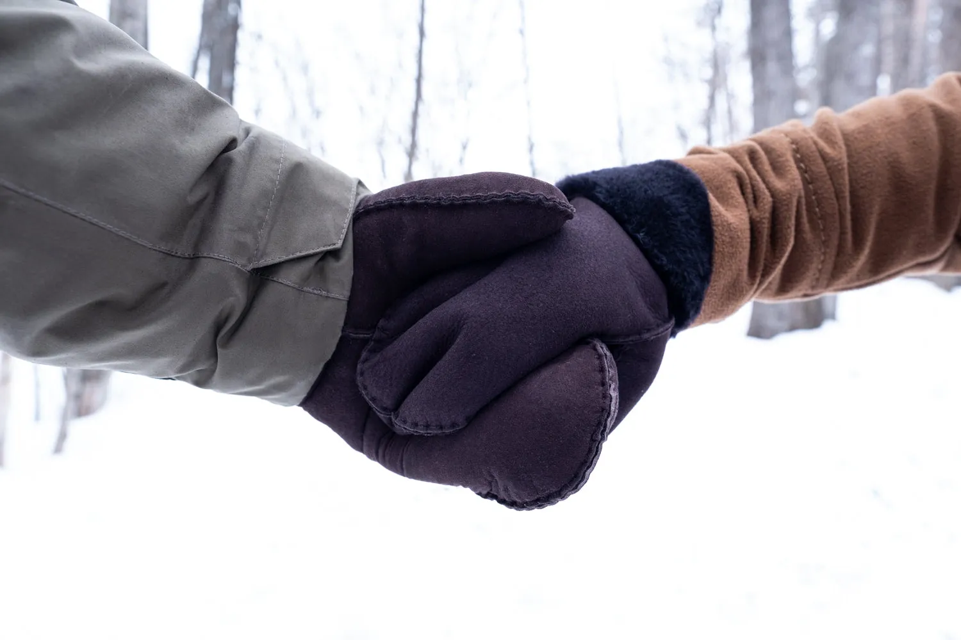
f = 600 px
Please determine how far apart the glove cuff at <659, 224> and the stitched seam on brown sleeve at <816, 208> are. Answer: 12.9 centimetres
